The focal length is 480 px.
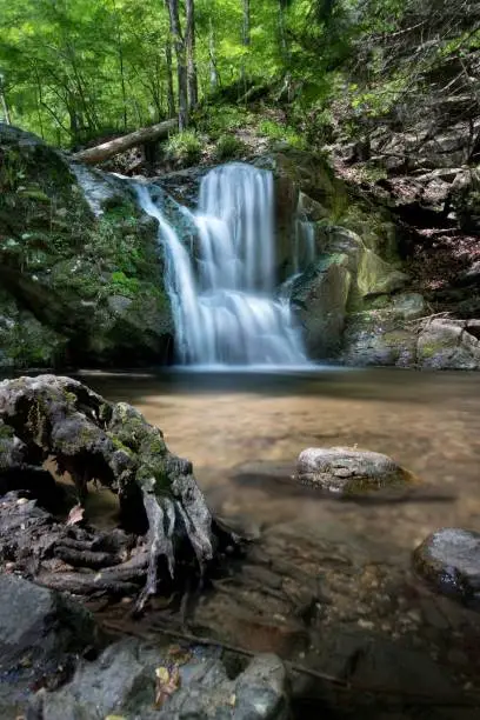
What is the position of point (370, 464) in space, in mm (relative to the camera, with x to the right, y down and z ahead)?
(895, 717, 3279)

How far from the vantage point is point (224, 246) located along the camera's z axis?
11.8m

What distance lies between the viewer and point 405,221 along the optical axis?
14.7 metres

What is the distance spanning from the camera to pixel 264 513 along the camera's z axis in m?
2.77

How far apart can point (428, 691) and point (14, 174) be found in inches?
400

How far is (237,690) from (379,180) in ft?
52.6

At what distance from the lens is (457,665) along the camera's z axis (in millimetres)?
1550

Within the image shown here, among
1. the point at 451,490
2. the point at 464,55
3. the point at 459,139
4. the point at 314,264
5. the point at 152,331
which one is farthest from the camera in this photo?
the point at 459,139

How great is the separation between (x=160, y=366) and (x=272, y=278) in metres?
3.91

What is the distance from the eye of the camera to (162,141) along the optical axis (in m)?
16.1

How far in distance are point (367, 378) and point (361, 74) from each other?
5.85 m

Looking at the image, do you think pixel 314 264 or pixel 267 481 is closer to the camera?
pixel 267 481

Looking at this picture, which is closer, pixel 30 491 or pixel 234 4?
pixel 30 491

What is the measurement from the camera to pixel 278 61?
8.01 m

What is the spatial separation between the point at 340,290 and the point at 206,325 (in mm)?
3469

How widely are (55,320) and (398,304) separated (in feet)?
25.8

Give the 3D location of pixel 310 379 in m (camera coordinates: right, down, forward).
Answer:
(1.26, 0.35, 8.58)

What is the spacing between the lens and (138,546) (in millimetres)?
2068

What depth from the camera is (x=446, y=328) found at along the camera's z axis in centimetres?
1044

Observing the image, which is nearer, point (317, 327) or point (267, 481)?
point (267, 481)

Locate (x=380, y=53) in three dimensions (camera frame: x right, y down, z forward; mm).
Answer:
(1974, -4304, 6691)

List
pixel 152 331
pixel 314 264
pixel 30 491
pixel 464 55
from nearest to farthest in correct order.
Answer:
1. pixel 30 491
2. pixel 464 55
3. pixel 152 331
4. pixel 314 264

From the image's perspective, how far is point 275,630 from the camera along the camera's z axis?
1.68 meters
